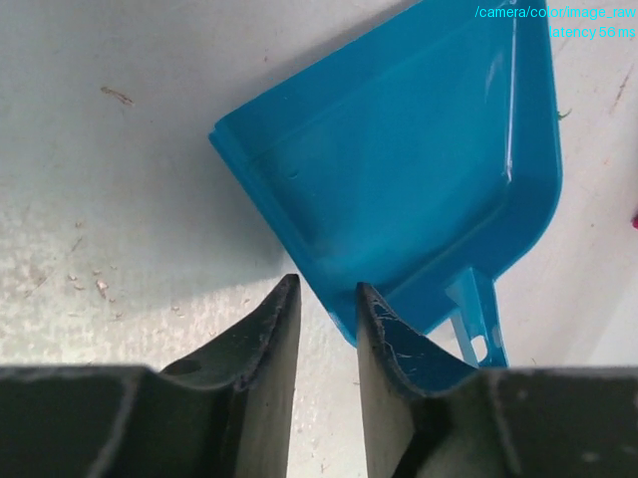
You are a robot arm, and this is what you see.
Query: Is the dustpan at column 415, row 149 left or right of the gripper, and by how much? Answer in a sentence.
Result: To line the gripper up with the dustpan at column 415, row 149, it needs to move 0.033 m right.
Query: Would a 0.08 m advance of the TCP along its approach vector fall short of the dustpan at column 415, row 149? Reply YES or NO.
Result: NO
